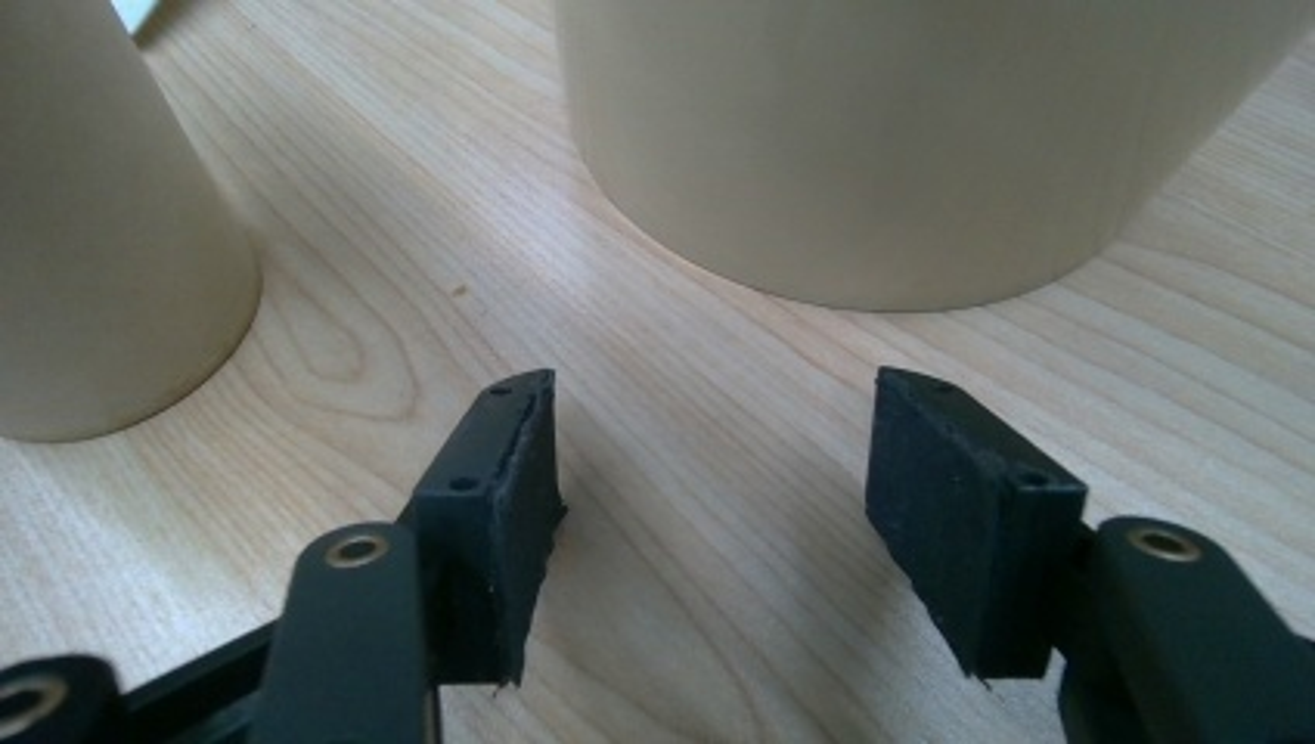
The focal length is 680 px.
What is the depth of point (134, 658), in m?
0.10
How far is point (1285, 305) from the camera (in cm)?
12.9
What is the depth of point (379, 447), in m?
0.11
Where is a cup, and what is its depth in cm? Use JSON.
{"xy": [128, 271], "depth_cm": 9.9}
